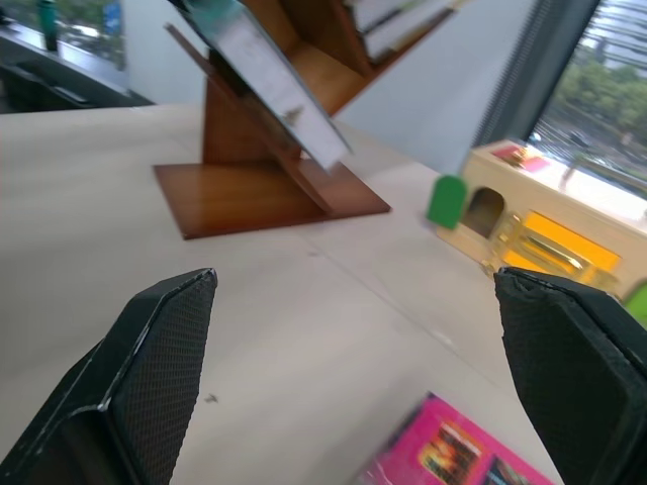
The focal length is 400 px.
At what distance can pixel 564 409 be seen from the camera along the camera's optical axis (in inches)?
2.79

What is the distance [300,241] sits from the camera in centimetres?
47.1

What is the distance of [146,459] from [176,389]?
0.01 m

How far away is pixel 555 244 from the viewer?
0.44 meters

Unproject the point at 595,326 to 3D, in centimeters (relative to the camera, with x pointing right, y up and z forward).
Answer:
(4.7, -1.4, 6.8)

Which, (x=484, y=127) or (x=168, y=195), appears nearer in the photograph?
(x=168, y=195)

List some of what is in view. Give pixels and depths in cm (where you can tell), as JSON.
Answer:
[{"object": "book", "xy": [276, 82], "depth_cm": 35.6}, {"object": "bookshelf", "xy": [265, 194]}]

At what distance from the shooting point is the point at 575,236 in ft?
1.39

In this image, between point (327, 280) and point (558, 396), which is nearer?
point (558, 396)

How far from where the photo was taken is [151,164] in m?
0.54

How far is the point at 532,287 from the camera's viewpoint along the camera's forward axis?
8.7 centimetres

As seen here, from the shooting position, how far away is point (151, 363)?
6.6 cm

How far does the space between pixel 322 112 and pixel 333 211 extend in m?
0.14

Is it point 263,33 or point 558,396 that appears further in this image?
point 263,33

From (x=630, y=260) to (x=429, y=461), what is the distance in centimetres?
30.7

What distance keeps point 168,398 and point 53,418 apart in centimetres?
1.9

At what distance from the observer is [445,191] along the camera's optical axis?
49.9cm

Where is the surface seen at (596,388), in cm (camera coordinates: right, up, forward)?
(4.4, -2.3, 6.3)
